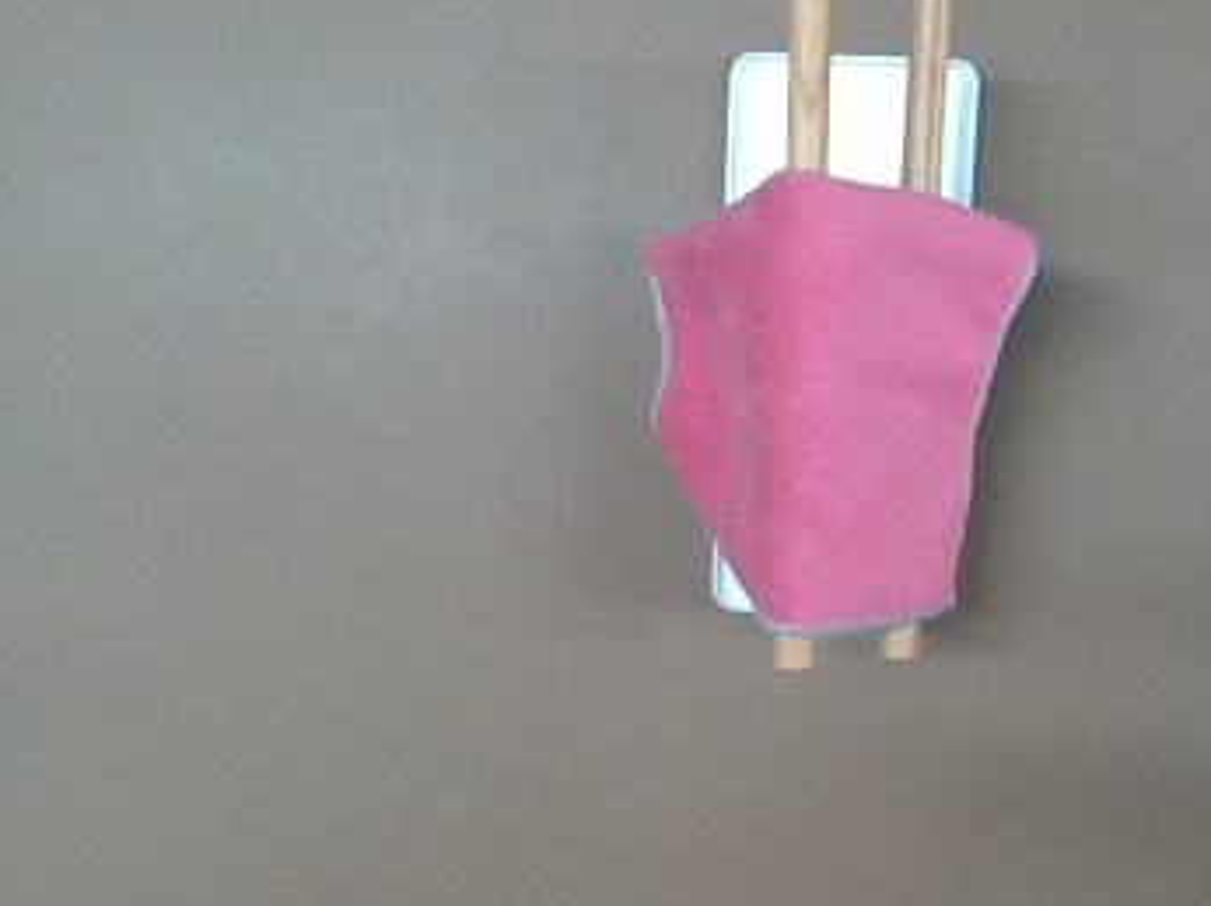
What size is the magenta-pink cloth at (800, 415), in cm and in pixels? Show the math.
True size ≈ 15.2 cm
Edge pixels: (754, 606), (856, 188)
Apparent size = √((856 − 754)² + (606 − 188)²) = 430 px
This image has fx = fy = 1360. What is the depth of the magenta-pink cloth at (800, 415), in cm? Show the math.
Depth = focal length × true size ÷ apparent size = 1360 × 15.2 ÷ 430 = 48.1 cm
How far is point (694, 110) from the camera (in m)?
0.585
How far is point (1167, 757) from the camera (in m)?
0.624
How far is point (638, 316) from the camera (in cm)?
60.0
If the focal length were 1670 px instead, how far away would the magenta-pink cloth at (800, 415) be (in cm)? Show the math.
Depth = focal length × true size ÷ apparent size = 1670 × 15.2 ÷ 430 = 59.0 cm
